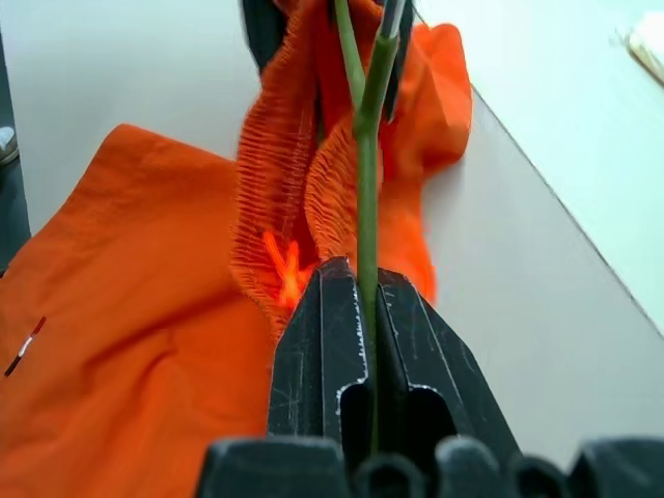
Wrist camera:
Tell me if pixel 160,445 is farther away than pixel 551,213. True or false?
false
Tell me if pixel 250,279 is farther away than pixel 388,211. True or false?
false
Tell me if pixel 150,191 is farther away than pixel 286,128. True or false?
true
What is the distance between the camera and pixel 627,89 (centimetres)?
39.8 centimeters
